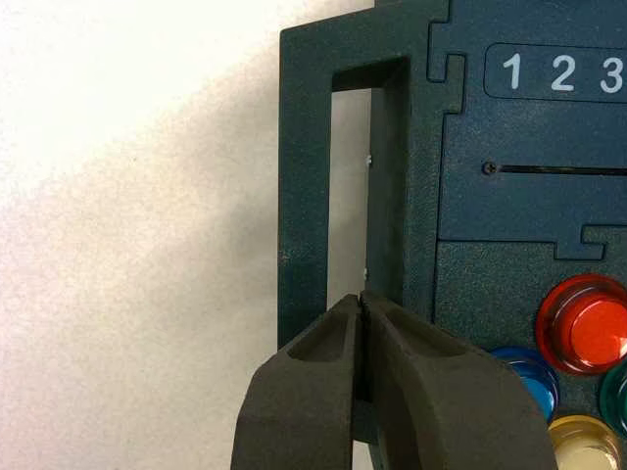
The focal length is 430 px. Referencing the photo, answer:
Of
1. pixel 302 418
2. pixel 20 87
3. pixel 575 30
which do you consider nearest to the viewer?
pixel 302 418

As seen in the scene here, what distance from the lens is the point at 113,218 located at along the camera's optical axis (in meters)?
0.195

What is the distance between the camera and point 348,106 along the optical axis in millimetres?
188

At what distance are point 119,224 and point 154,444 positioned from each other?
0.111 m

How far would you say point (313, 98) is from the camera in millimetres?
110

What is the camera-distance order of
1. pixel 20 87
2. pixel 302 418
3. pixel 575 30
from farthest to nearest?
pixel 20 87 > pixel 575 30 > pixel 302 418

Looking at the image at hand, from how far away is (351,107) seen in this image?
0.188m

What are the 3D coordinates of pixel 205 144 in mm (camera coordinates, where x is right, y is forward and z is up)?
(-48, 191, 40)

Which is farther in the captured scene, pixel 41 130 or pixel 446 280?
pixel 41 130

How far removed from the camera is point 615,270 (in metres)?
0.118

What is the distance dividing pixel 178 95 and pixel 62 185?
0.066m

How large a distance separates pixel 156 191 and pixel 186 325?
6.4 cm

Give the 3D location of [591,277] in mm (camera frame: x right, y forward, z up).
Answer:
(79, 117, -12)

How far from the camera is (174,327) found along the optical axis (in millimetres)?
203

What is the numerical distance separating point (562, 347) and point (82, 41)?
0.700ft

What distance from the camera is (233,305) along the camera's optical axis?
0.665ft

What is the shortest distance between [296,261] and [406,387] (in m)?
0.046

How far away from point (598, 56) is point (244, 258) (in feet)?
0.499

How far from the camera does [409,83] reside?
0.356 feet

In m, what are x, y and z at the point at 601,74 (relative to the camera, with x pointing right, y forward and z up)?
(0.076, 0.108, 0.042)

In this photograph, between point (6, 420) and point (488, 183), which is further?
point (6, 420)

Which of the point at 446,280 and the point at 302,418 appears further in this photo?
the point at 446,280

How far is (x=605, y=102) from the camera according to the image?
110mm
